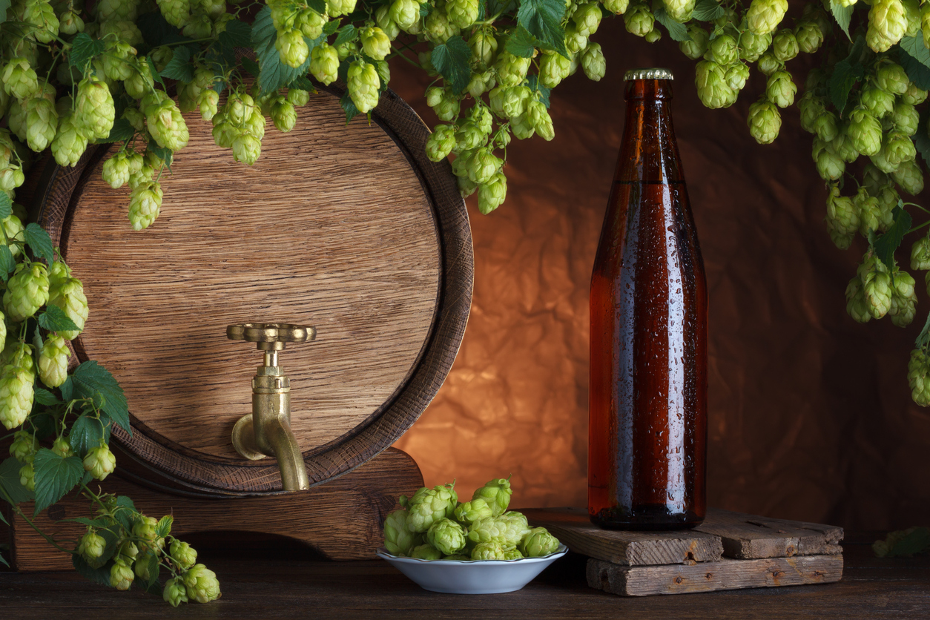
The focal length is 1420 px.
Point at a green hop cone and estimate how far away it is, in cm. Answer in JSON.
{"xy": [94, 108], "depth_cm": 72.0}
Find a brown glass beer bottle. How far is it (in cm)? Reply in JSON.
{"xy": [647, 333], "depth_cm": 84.9}
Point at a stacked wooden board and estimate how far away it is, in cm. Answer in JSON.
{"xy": [699, 553], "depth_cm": 80.8}
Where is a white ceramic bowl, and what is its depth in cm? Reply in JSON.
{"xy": [472, 572], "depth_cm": 78.6}
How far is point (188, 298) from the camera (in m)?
0.85
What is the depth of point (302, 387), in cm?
88.0
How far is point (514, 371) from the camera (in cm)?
108.0
